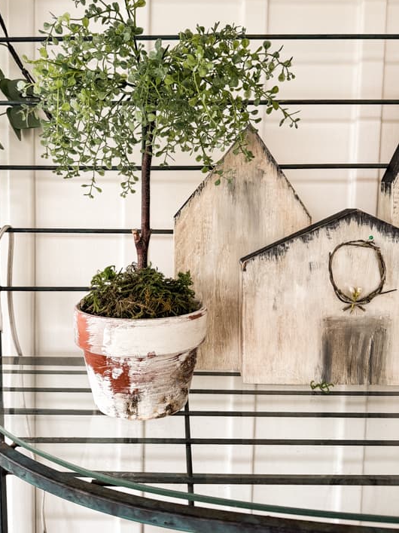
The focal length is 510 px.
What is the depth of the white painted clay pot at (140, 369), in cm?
64.0
